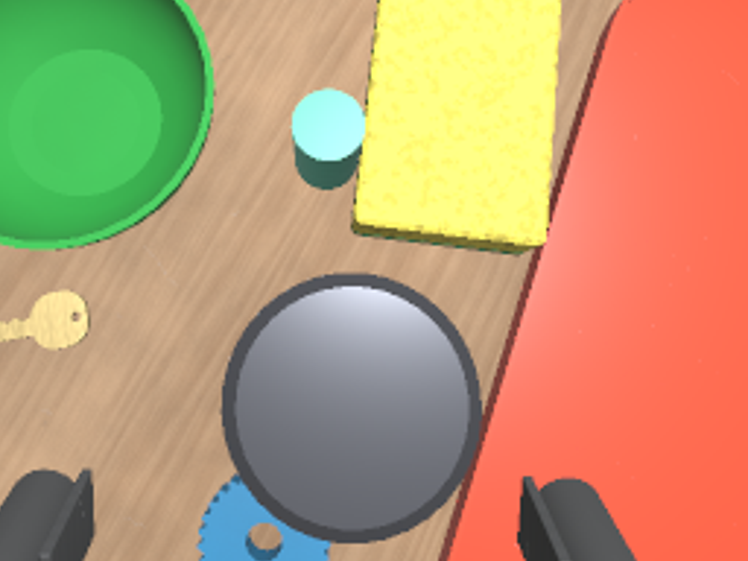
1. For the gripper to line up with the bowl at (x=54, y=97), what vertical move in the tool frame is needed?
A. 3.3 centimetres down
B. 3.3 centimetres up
B. 3.3 centimetres up
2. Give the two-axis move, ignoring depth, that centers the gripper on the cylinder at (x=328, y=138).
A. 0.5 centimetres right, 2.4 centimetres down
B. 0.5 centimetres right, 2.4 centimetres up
B. 0.5 centimetres right, 2.4 centimetres up
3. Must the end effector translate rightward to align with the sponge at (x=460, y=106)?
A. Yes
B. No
A. Yes
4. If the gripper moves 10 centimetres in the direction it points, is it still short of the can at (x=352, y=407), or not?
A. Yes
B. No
B. No
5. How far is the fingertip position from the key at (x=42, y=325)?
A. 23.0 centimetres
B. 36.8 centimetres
A. 23.0 centimetres
